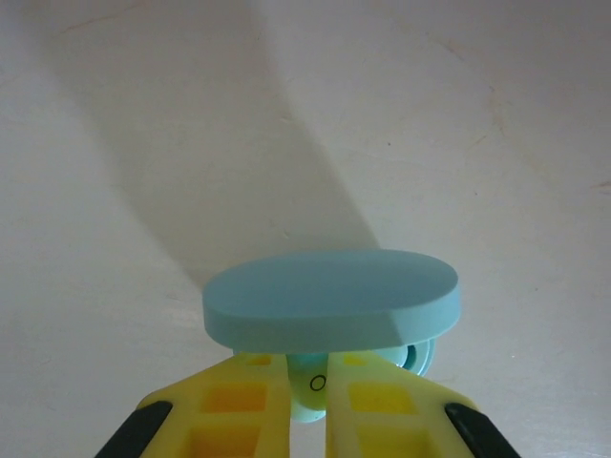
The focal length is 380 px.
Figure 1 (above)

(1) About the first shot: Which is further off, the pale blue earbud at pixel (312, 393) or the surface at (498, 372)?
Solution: The surface at (498, 372)
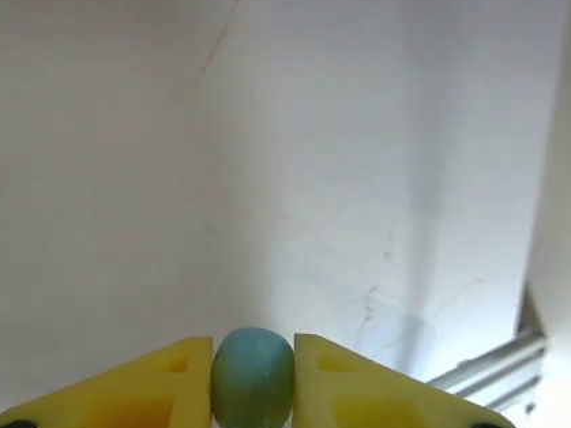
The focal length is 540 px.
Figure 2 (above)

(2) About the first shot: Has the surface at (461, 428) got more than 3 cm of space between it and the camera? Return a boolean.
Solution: True
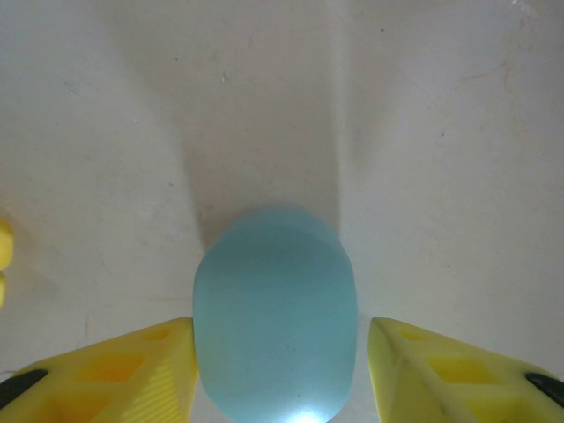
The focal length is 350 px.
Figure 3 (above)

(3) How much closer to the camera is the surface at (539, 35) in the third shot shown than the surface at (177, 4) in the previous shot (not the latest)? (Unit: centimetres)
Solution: 12.5 cm
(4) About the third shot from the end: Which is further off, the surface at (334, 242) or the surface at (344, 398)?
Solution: The surface at (334, 242)
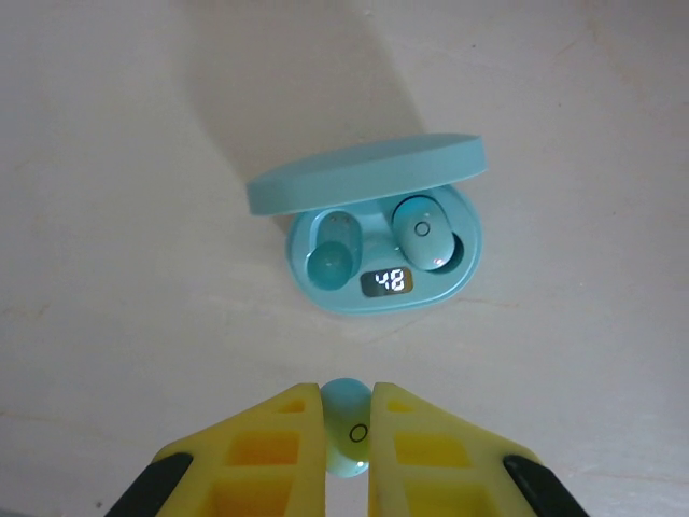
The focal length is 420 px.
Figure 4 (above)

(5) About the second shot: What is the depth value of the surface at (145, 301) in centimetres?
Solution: 23.8 cm
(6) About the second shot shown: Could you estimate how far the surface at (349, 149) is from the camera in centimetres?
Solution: 29.5 cm
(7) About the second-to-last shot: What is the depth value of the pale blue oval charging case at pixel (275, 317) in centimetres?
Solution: 8.1 cm
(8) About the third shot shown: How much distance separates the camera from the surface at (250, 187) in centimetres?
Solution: 10.0 cm
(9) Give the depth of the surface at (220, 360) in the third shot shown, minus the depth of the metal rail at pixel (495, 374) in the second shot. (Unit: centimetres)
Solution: -38.7 cm
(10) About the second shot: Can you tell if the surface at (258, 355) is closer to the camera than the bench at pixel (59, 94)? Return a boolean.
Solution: True
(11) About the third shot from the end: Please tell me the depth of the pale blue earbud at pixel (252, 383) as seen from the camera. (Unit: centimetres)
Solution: 8.3 cm
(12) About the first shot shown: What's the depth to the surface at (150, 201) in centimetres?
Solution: 12.1 cm
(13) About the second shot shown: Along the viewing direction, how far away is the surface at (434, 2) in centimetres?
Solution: 30.8 cm
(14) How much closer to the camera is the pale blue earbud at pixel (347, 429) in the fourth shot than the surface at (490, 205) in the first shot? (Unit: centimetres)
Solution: 3.2 cm
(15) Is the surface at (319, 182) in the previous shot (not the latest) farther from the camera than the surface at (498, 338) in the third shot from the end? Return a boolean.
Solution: False
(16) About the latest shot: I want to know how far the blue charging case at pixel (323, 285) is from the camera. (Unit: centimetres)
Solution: 13.2 cm
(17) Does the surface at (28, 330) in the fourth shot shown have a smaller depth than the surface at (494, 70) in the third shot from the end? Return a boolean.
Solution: True
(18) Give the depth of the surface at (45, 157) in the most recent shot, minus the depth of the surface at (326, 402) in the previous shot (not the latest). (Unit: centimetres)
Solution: 6.7 cm
